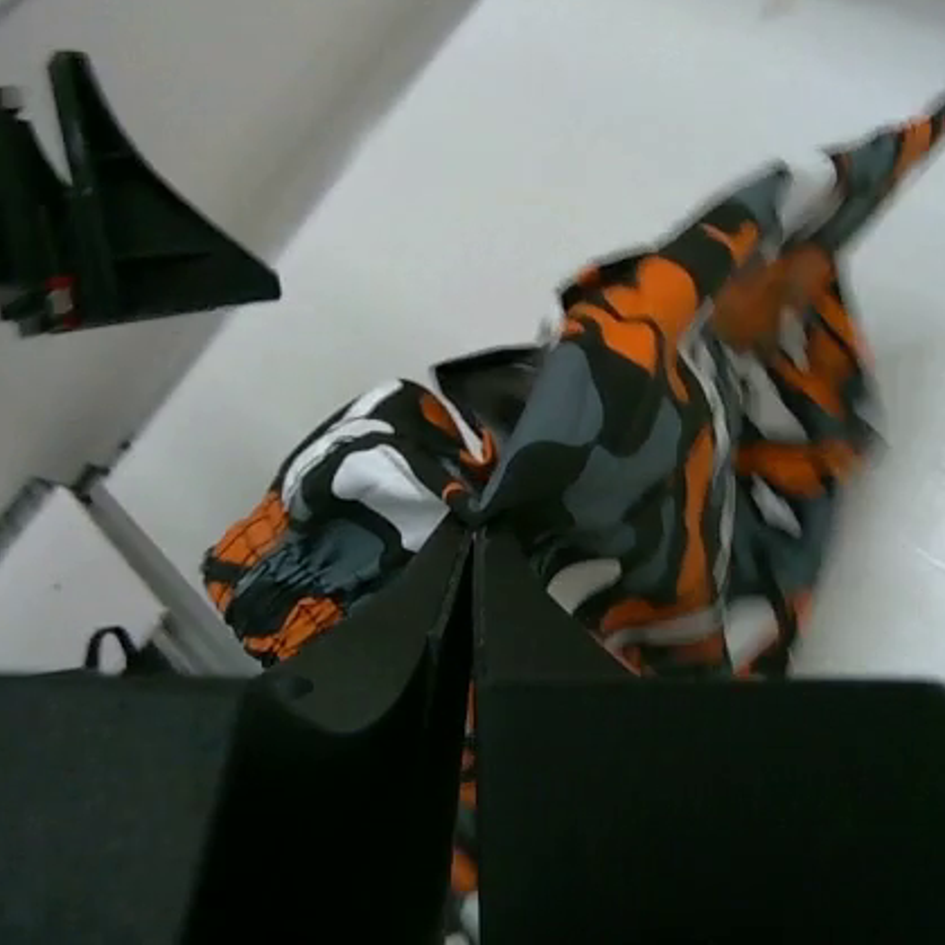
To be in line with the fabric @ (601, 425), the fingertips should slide 20 mm right.
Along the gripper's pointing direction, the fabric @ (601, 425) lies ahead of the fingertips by 16 mm.
